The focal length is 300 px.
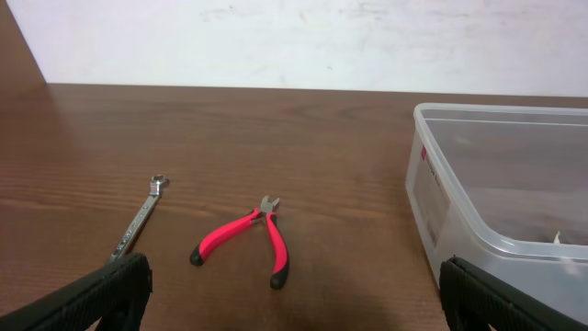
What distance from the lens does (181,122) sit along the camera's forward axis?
18.68 inches

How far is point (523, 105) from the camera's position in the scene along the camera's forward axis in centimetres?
52.7

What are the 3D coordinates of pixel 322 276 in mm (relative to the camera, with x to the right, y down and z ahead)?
(22, 95, 257)

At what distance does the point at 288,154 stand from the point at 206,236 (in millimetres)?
165

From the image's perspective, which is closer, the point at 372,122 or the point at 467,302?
the point at 467,302

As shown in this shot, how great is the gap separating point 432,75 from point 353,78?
0.143m

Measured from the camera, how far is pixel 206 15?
0.508 meters

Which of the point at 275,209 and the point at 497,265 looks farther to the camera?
the point at 275,209

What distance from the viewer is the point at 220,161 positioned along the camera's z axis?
393 mm

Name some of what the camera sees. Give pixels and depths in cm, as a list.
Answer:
- white wall (303, 41): 52.2 cm
- slim steel wrench (138, 225): 29.3 cm

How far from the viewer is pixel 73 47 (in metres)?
0.559

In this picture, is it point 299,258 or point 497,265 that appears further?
point 299,258

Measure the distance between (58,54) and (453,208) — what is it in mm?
719

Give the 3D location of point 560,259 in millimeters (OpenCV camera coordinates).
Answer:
(143, 51, 160)

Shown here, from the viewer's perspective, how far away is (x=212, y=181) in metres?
0.359

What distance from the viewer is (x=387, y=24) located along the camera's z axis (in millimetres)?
495

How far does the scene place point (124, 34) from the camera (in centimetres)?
53.8

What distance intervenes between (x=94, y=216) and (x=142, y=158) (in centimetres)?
10.5
